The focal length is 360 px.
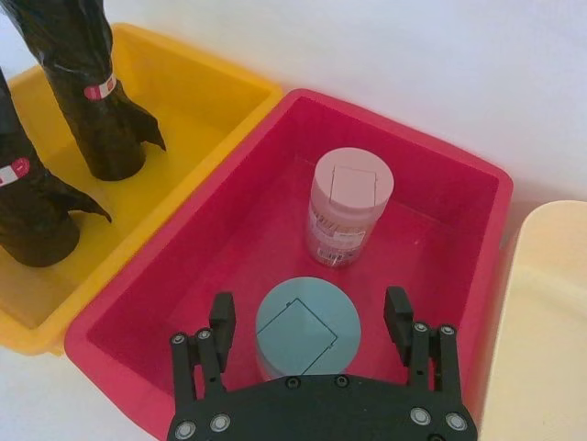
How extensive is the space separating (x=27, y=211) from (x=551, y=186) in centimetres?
35.2

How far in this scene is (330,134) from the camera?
301mm

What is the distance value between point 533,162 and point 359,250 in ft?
0.454

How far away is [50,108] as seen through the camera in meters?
0.296

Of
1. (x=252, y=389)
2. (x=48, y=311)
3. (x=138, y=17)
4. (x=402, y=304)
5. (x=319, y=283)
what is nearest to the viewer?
(x=252, y=389)

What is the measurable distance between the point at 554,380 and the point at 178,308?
267 millimetres

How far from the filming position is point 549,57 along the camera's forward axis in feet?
0.681

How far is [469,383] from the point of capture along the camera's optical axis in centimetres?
17.1

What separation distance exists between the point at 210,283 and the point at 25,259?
0.129m

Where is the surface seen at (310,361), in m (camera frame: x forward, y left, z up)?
(0.159, -0.007, -0.062)

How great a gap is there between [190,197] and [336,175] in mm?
91

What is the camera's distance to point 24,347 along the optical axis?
0.543ft

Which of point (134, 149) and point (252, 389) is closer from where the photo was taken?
point (252, 389)

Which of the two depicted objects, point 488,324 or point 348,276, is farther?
point 348,276

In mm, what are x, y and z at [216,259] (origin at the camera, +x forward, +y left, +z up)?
(273, 59, -29)

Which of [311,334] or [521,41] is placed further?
[521,41]

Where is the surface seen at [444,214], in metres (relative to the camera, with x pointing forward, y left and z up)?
(0.300, -0.125, 0.005)

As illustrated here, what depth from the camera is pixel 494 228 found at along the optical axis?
0.744 feet

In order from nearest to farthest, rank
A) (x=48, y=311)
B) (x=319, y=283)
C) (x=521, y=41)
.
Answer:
(x=319, y=283), (x=521, y=41), (x=48, y=311)

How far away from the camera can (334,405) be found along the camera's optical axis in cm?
9.9

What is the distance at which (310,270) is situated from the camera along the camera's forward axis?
276 millimetres

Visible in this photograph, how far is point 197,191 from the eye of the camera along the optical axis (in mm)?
224

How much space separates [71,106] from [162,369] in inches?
7.37
